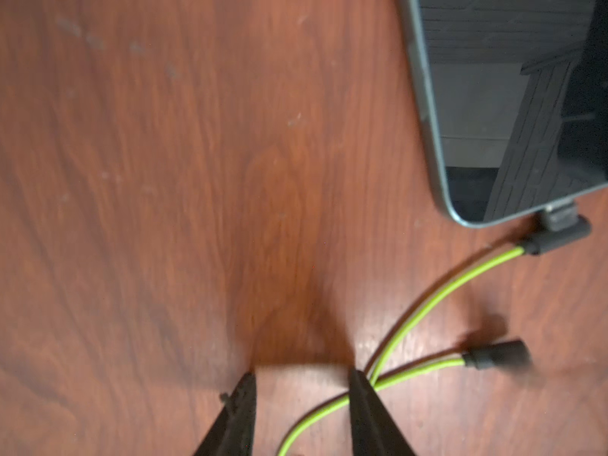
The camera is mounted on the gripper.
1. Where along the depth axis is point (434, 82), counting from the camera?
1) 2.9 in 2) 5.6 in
1) 2.9 in
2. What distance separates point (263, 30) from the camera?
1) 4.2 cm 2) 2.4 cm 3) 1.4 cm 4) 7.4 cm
4) 7.4 cm
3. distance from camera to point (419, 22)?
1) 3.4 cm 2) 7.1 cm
2) 7.1 cm
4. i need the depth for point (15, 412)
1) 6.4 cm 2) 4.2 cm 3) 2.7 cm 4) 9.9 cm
4) 9.9 cm
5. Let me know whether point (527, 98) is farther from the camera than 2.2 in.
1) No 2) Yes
2) Yes
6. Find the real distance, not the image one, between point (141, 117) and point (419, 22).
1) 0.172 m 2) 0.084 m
2) 0.084 m
